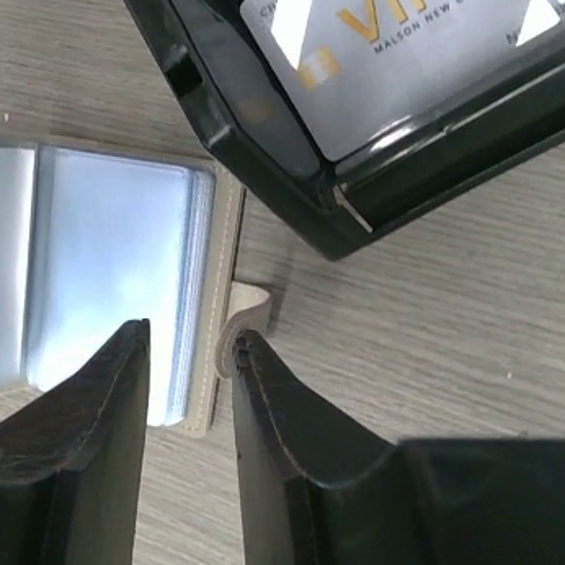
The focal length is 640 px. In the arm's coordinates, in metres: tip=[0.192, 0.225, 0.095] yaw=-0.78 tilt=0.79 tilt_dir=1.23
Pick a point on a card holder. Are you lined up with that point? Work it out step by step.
Card holder: pixel (0, 249)
Where the gripper would land if lowered vertically: (283, 280)
Offset right in the image ≈ -0.102 m
Offset up in the image ≈ 0.008 m
Image right, in the arm's axes = (cos(yaw), sin(yaw)) = (cos(-0.78), sin(-0.78)) = (0.711, -0.703)
Image up, in the arm's axes = (-sin(yaw), cos(yaw)) = (0.703, 0.711)
Move = offset right * image right + offset up * image up = -0.102 * (0.711, -0.703) + 0.008 * (0.703, 0.711) = (-0.067, 0.077) m
Goal = tip + move = (0.192, 0.225) + (-0.067, 0.077) = (0.125, 0.302) m
Length of the move = sqrt((-0.067)^2 + 0.077^2) = 0.102 m
Lined up (within 0.02 m)? 0.102 >= 0.02, so no
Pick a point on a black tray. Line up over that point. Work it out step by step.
Black tray: pixel (216, 87)
Where the gripper would land if lowered vertically: (283, 280)
Offset right in the image ≈ 0.006 m, after correcting for the viewing angle (in raw pixels, the point is left of the landing spot)
Offset up in the image ≈ 0.058 m
Image right, in the arm's axes = (cos(yaw), sin(yaw)) = (cos(-0.78), sin(-0.78)) = (0.711, -0.703)
Image up, in the arm's axes = (-sin(yaw), cos(yaw)) = (0.703, 0.711)
Move = offset right * image right + offset up * image up = 0.006 * (0.711, -0.703) + 0.058 * (0.703, 0.711) = (0.045, 0.037) m
Goal = tip + move = (0.192, 0.225) + (0.045, 0.037) = (0.237, 0.262) m
Length of the move = sqrt(0.045^2 + 0.037^2) = 0.058 m
Lined up already (within 0.02 m)? 0.058 >= 0.02, so no
